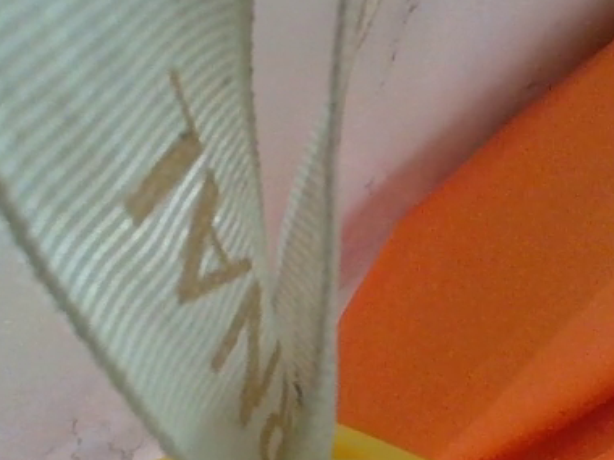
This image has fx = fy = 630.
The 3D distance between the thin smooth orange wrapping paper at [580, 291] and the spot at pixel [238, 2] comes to 3 inches.
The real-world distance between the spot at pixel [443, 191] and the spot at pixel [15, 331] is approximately 4 inches.
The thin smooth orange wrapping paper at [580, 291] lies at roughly 5 inches from the camera.
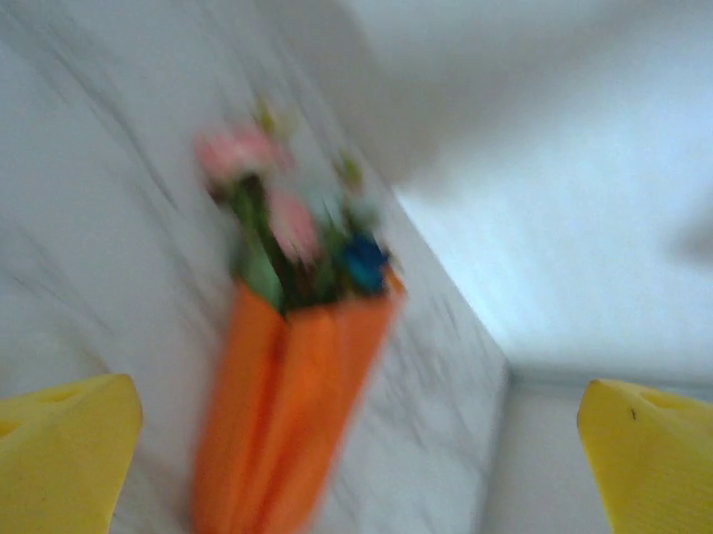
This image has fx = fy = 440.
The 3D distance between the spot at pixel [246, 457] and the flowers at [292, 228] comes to 8 inches.
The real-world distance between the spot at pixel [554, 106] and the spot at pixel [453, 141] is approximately 5 inches.
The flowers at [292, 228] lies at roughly 15 inches from the camera.
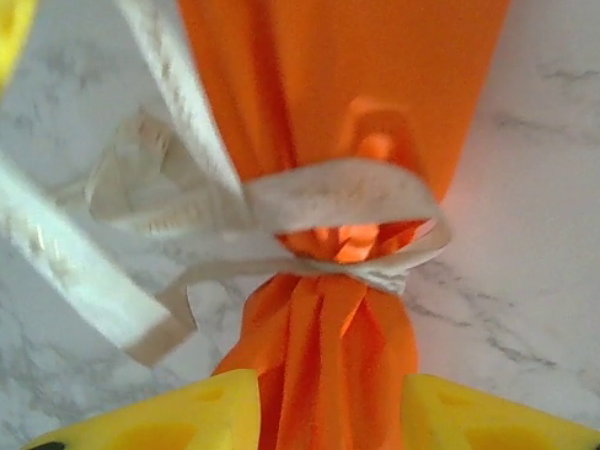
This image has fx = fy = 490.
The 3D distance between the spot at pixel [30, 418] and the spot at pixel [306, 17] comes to 14 inches.
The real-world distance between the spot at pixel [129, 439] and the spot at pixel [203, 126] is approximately 5 inches.
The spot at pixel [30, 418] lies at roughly 15 inches from the camera.
